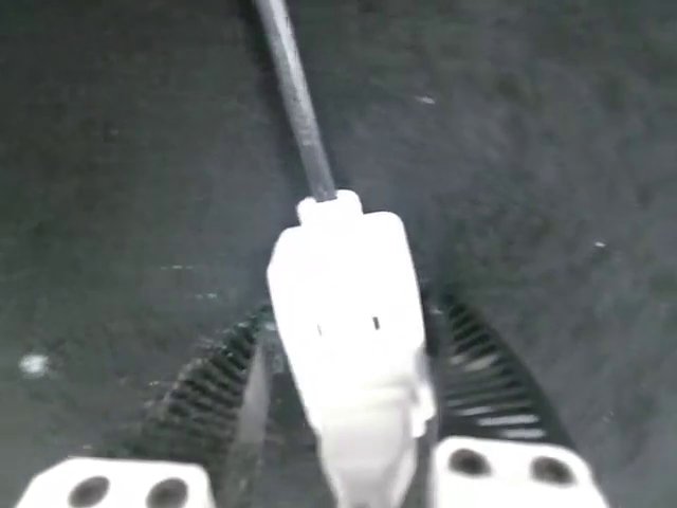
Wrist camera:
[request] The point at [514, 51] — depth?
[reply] Its depth is about 92 millimetres.
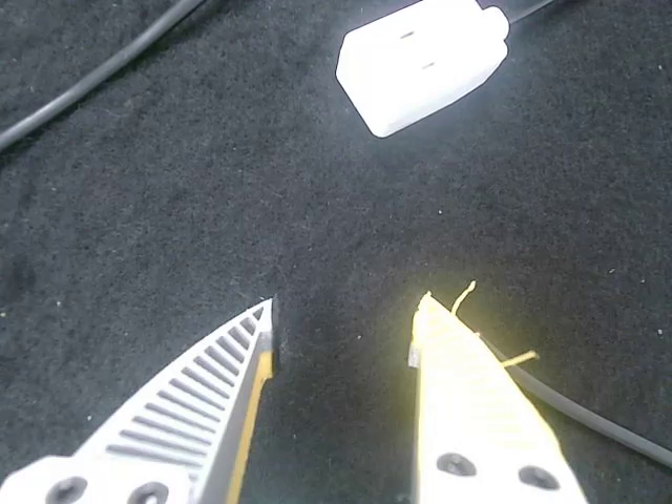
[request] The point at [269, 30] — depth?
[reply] Its depth is about 169 millimetres.
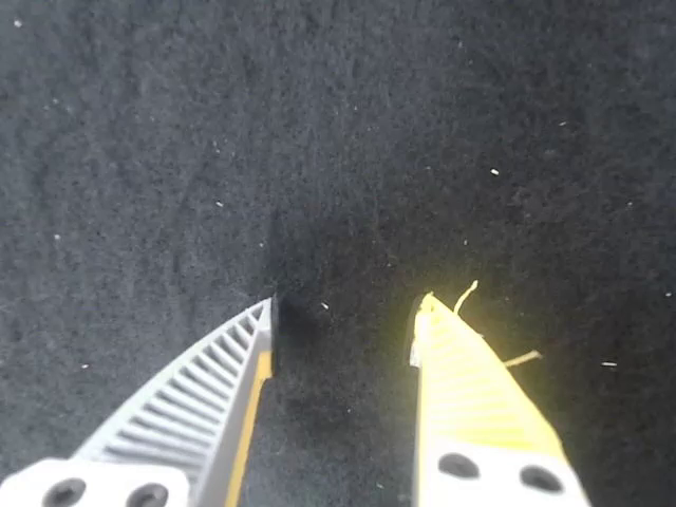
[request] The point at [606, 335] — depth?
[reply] Its depth is about 122 millimetres.
